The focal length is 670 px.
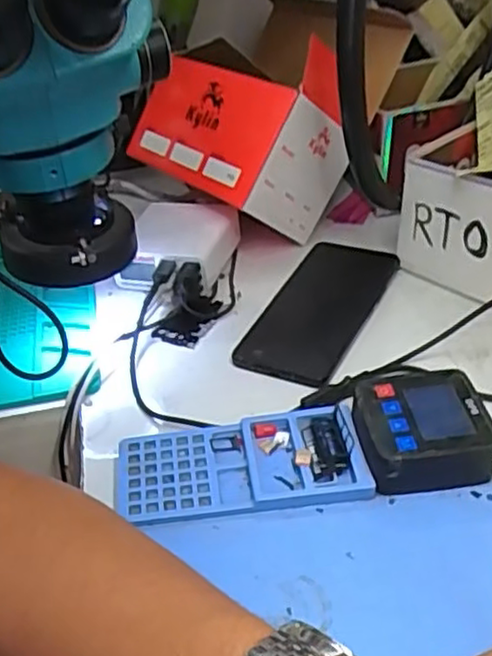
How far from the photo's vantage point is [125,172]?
757 mm

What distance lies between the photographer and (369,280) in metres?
0.569

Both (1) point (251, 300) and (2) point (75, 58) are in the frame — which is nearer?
(2) point (75, 58)

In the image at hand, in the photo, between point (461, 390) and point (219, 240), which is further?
point (219, 240)

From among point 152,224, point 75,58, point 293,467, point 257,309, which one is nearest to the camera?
point 75,58

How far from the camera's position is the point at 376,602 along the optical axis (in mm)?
348

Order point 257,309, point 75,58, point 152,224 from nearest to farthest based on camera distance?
point 75,58 < point 257,309 < point 152,224

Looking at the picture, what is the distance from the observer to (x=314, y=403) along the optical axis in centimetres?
44.1

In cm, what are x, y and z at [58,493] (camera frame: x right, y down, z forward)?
(-9.5, 8.4, 32.4)

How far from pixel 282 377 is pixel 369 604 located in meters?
0.177

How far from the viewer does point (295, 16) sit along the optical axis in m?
0.678

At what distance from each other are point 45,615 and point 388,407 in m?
0.230

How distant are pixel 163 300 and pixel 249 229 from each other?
0.109 metres

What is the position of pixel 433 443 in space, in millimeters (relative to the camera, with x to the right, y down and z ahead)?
(103, 66, 378)

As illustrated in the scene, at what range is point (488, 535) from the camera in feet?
1.214

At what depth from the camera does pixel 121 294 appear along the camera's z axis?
595mm

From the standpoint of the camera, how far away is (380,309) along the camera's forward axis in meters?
0.537

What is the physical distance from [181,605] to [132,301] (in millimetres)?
377

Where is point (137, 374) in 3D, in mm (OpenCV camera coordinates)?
(-84, 37, 514)

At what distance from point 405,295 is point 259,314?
0.394 feet

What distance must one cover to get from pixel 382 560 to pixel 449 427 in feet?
0.279

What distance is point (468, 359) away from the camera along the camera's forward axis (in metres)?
0.490

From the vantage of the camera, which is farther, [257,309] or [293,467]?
[257,309]
